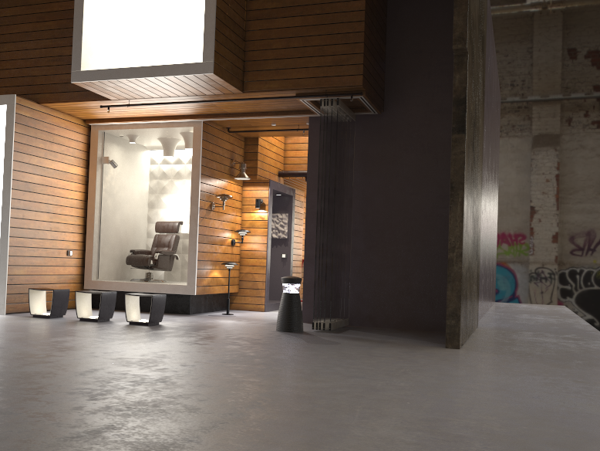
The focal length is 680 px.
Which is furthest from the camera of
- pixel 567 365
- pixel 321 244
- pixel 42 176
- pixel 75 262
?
pixel 75 262

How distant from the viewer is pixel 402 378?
17.2 ft

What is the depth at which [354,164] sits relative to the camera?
9.91m

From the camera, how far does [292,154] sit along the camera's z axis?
527 inches

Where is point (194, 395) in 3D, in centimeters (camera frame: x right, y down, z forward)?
(-66, 106, 425)

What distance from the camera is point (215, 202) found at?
1106 cm

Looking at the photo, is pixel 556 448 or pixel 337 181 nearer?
pixel 556 448

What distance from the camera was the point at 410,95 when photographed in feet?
31.9

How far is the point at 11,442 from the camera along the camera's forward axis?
2.99 meters

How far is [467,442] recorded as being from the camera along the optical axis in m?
3.36

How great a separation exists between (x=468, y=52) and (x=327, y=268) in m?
3.08

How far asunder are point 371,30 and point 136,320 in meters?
4.82

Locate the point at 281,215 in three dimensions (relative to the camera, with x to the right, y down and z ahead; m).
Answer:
(-0.37, -0.18, 13.23)

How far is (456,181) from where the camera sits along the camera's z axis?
749 cm

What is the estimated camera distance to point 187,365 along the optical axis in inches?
214

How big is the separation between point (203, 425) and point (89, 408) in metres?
0.73

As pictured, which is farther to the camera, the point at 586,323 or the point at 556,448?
the point at 586,323

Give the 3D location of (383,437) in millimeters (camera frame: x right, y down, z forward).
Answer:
(415, 1051, 3375)

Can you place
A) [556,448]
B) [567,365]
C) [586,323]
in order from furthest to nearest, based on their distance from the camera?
[586,323] > [567,365] > [556,448]

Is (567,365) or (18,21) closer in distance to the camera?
(567,365)

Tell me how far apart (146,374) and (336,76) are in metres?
4.97

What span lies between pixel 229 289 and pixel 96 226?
2410mm

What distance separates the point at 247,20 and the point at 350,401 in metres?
6.20
